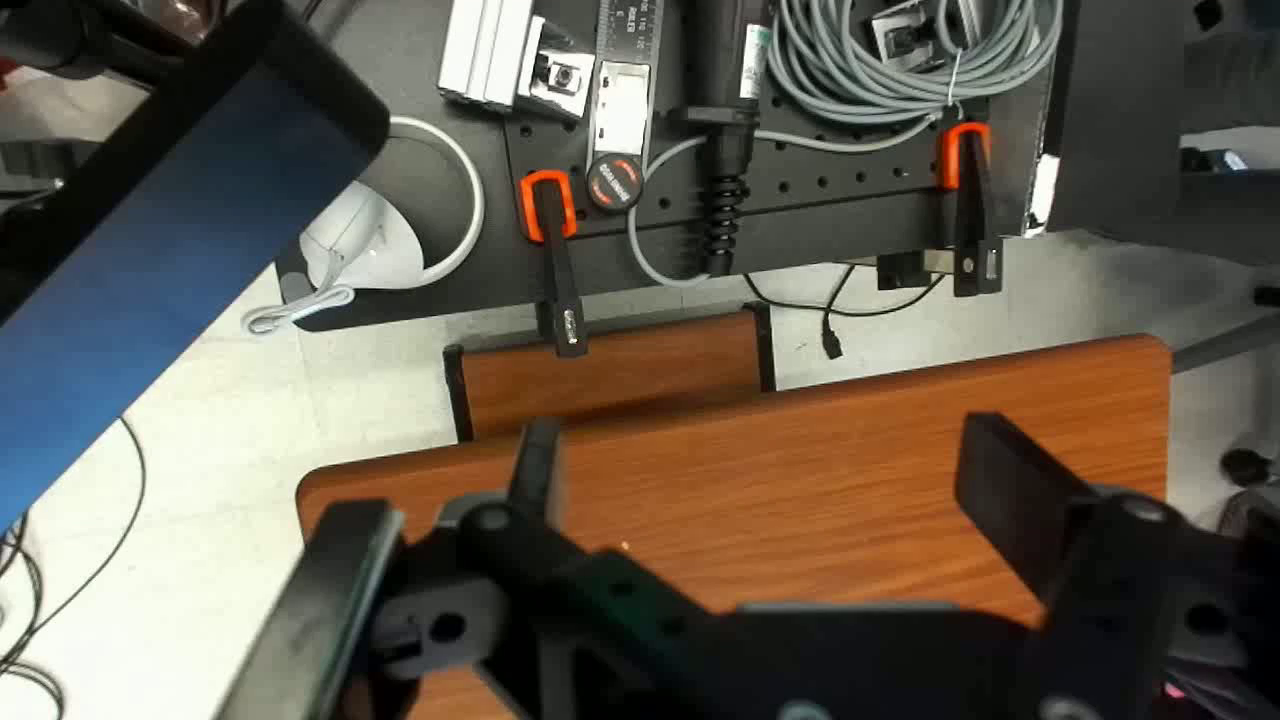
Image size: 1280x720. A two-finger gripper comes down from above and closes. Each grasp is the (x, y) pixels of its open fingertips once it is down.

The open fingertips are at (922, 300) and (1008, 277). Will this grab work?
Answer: Yes

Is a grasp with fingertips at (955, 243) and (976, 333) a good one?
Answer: No

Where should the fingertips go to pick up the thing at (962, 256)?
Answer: [[927, 209], [997, 190]]

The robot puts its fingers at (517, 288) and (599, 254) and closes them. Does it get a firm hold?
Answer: Yes

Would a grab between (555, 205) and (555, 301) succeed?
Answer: No

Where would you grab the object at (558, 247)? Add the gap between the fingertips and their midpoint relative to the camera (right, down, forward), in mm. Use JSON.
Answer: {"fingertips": [[527, 269], [586, 257]], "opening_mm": 36, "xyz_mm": [-49, -58, 434]}

